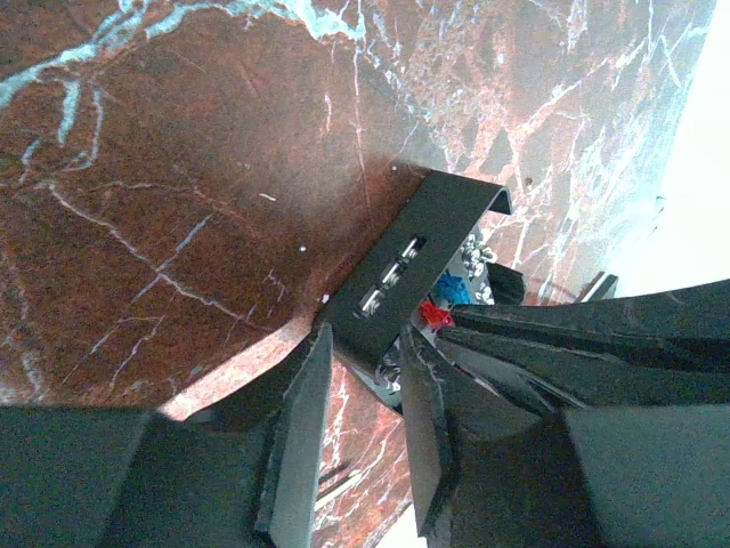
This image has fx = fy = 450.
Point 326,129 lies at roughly 137 mm from the camera.
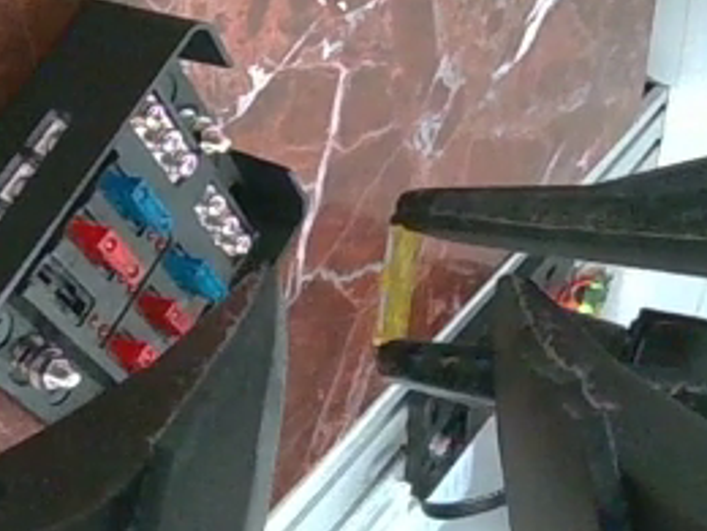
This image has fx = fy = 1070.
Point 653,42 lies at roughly 770 mm from the camera.
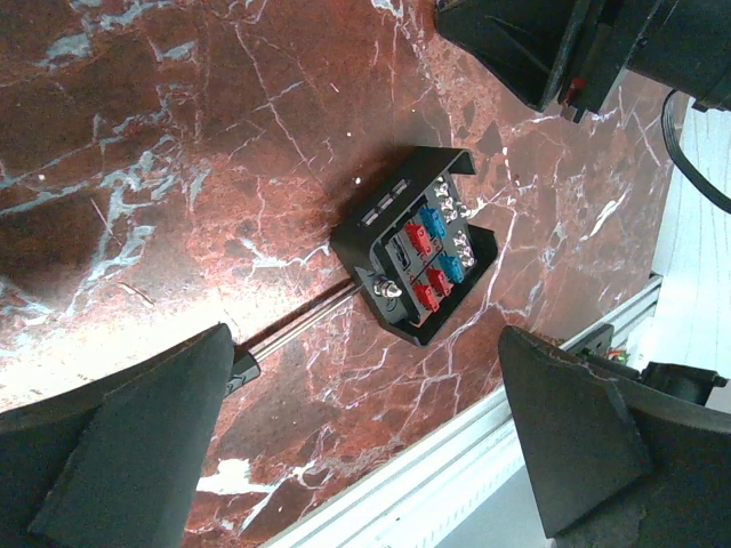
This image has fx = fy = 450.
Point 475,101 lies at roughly 287 mm from the camera.
